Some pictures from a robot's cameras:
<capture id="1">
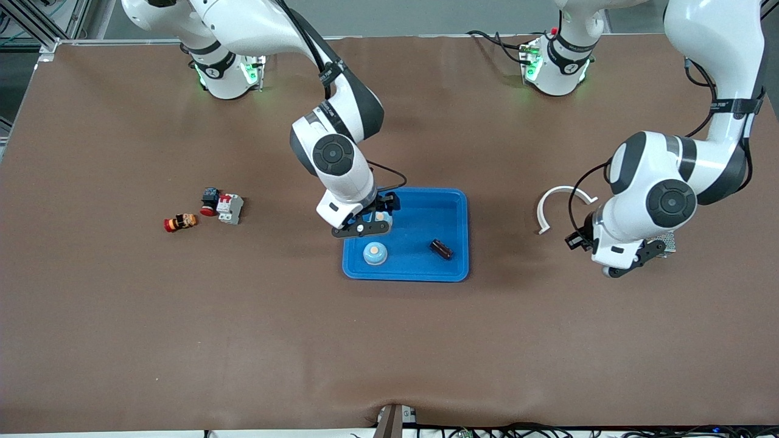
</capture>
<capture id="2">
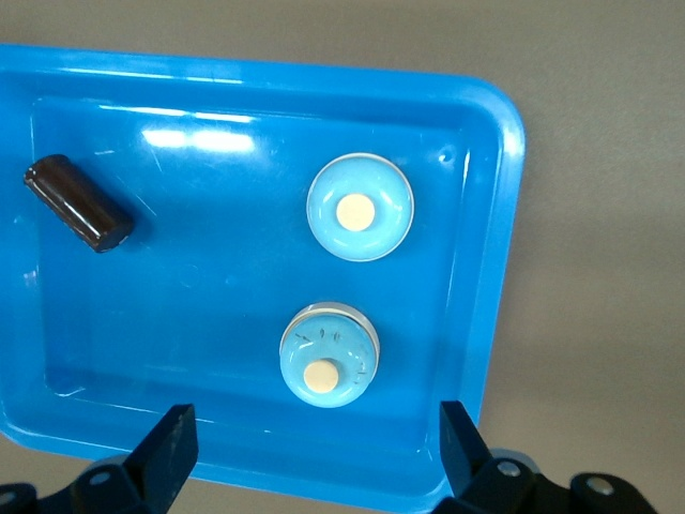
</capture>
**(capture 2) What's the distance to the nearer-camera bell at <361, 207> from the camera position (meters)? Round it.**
Around 0.21 m.

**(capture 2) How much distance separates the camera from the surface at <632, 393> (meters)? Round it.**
Around 0.26 m.

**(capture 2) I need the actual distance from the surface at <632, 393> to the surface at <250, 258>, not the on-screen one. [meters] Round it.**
Around 0.26 m.

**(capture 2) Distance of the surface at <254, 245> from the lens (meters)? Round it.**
Around 0.27 m.

